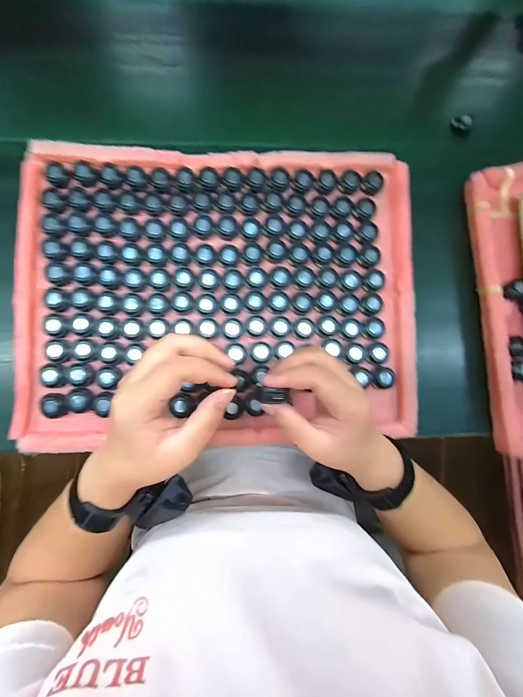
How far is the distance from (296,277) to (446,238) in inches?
10.13

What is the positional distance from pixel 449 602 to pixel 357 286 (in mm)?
336

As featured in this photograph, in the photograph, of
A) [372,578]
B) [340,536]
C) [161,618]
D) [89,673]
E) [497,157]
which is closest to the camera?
[89,673]

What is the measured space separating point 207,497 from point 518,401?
41.3 centimetres

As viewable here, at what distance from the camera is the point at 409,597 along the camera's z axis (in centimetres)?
21.0

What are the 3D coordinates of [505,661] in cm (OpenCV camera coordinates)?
(19.3, 24.8, 22.0)

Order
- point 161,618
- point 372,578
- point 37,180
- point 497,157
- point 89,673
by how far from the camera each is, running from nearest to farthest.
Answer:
point 89,673 < point 161,618 < point 372,578 < point 37,180 < point 497,157

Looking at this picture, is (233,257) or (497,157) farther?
(497,157)

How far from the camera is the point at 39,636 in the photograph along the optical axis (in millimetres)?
199

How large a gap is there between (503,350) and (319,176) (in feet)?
1.07

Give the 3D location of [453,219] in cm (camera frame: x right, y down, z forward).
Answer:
(28.5, -19.2, 41.3)

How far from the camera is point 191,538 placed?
0.24 meters

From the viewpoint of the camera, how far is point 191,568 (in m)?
0.22

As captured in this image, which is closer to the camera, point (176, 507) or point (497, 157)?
point (176, 507)

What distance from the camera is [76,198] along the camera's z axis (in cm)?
35.0

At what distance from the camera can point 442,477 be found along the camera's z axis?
0.68m

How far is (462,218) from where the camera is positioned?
0.40m

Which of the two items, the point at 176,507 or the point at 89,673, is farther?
the point at 176,507

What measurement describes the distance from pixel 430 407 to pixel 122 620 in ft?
1.47

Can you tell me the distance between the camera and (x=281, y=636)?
183 mm

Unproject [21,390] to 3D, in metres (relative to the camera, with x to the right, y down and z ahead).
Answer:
(-0.289, 0.050, 0.335)

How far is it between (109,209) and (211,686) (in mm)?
454

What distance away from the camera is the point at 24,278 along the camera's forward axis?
34.2cm
